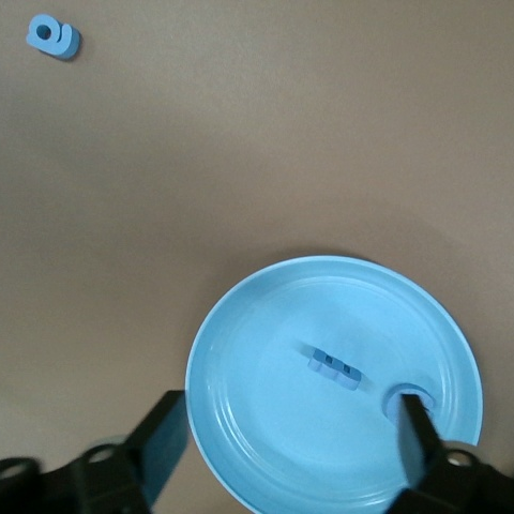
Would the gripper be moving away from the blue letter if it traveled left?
yes
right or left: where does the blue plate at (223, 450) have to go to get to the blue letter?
right
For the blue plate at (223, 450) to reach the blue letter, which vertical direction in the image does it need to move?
up
